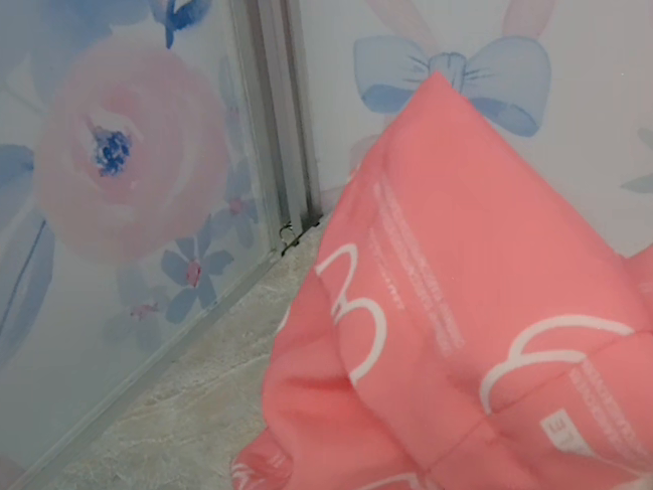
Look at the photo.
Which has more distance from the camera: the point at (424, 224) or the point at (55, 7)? point at (55, 7)
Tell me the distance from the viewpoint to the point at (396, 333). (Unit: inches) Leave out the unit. 5.6
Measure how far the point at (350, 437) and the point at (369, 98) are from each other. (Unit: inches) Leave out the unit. 15.1
